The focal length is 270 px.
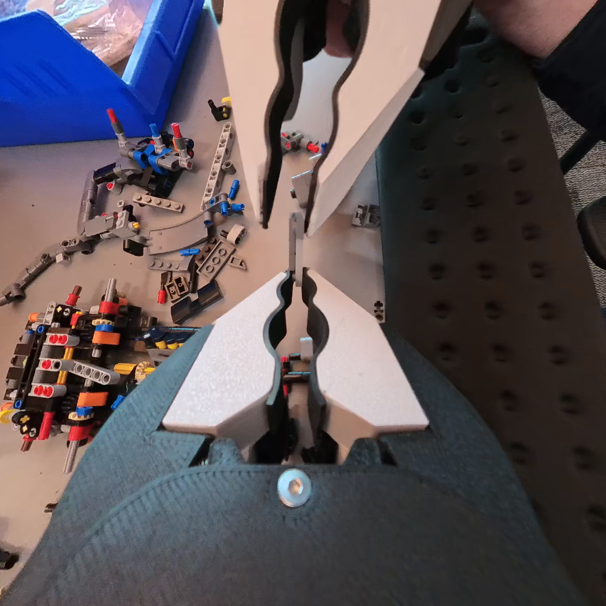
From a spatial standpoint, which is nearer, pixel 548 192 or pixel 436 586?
pixel 436 586

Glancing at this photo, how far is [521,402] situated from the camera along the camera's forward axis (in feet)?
0.42

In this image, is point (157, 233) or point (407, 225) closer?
point (407, 225)

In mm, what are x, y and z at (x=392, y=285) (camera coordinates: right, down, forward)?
(51, -11, 158)

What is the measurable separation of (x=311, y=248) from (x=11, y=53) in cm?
25.4

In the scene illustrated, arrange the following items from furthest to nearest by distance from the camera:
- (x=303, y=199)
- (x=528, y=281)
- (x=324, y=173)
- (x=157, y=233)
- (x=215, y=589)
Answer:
(x=157, y=233) → (x=303, y=199) → (x=528, y=281) → (x=324, y=173) → (x=215, y=589)

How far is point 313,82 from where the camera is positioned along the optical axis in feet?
0.76

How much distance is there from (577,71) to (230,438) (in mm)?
272

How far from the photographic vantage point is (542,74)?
17.4cm

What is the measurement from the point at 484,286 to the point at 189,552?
0.16 metres

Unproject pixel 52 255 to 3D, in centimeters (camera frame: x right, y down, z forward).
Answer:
(-22.6, -4.3, 23.6)

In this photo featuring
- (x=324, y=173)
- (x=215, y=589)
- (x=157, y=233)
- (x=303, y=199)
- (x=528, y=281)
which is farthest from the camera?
(x=157, y=233)

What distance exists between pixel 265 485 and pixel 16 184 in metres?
0.42

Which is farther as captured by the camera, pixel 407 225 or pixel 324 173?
pixel 407 225

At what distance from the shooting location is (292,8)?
0.284 ft

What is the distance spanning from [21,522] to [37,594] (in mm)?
238

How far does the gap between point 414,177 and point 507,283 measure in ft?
0.27

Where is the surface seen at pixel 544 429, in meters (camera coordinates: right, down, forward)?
(0.107, 0.056, 0.123)

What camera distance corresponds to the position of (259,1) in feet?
0.27

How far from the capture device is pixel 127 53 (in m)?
0.24

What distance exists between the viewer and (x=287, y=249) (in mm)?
196

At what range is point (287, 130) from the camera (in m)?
0.22

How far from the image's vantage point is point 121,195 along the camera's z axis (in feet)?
0.81
